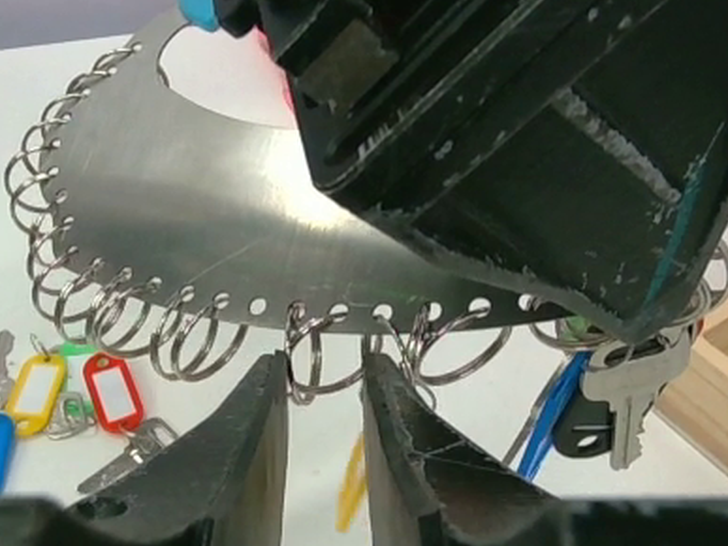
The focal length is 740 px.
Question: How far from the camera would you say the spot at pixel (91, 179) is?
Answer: 7.3 inches.

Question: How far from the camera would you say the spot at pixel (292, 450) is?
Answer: 14.3 inches.

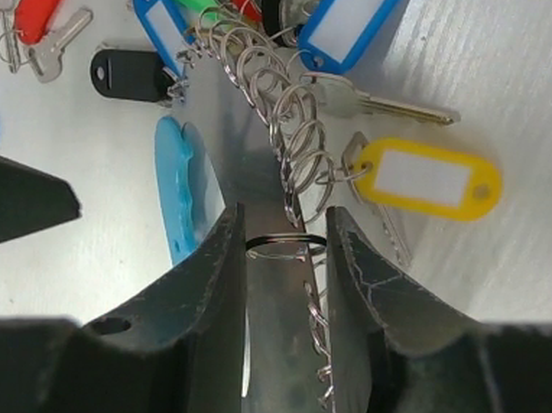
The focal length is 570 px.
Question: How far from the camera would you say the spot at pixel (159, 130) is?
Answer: 9.3 inches.

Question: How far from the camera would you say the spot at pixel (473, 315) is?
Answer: 7.8 inches.

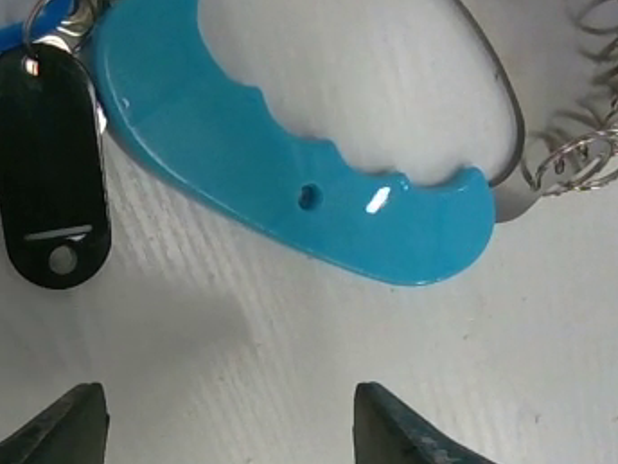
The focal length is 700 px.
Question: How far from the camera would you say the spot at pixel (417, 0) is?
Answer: 7.1 inches.

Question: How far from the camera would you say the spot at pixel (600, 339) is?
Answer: 9.2 inches.

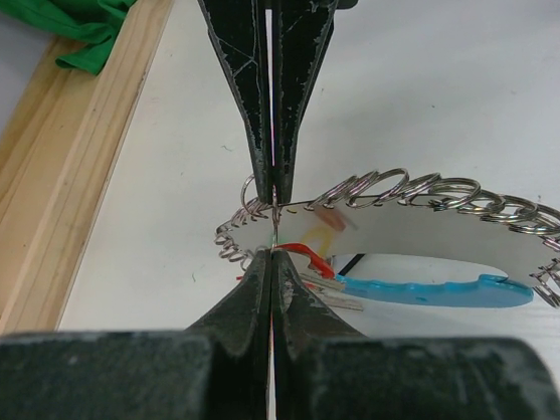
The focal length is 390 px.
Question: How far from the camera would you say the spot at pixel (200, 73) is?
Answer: 19.3 inches.

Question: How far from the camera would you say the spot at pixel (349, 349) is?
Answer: 1.3 inches.

